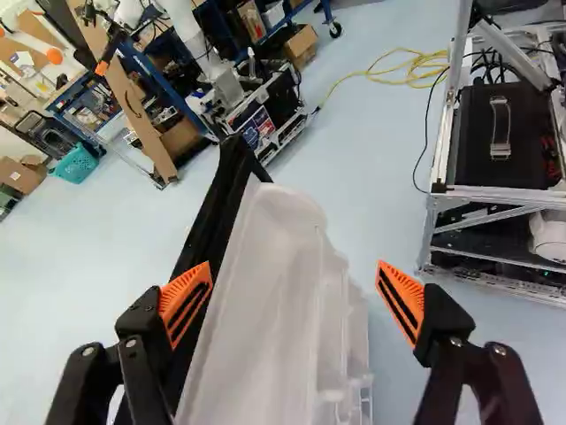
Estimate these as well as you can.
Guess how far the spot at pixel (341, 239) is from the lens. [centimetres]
102.7

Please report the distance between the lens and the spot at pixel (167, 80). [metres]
1.696

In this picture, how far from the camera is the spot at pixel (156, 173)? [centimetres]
200.3

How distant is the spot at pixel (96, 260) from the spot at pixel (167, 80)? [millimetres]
1640

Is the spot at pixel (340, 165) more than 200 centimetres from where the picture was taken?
No

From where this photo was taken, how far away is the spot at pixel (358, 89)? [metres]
1.607

